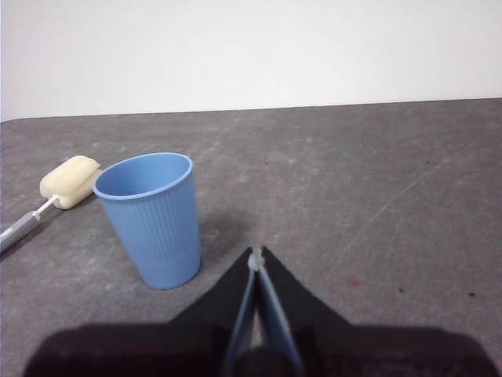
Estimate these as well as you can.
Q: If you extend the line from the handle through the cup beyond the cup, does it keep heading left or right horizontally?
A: right
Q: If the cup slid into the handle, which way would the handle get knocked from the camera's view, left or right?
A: left
